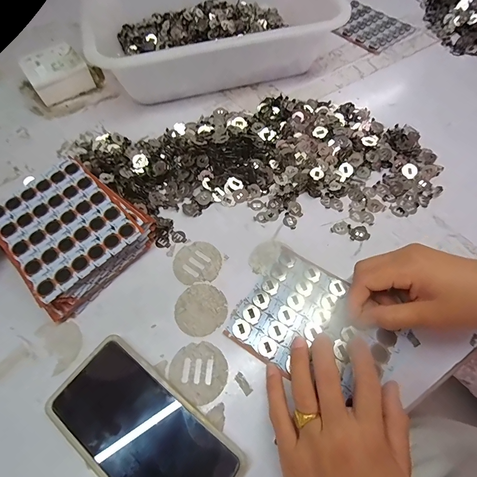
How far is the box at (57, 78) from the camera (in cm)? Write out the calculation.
Endpoints: (30, 84), (85, 61)
True span ≈ 9.8 cm
Span in the image = sqrt((85 - 30)^2 + (84 - 61)^2) = 60 px
Focal length ≈ 300 px
Distance = focal length * true span / span in the image = 300 * 9.8 / 60 = 49.0 cm
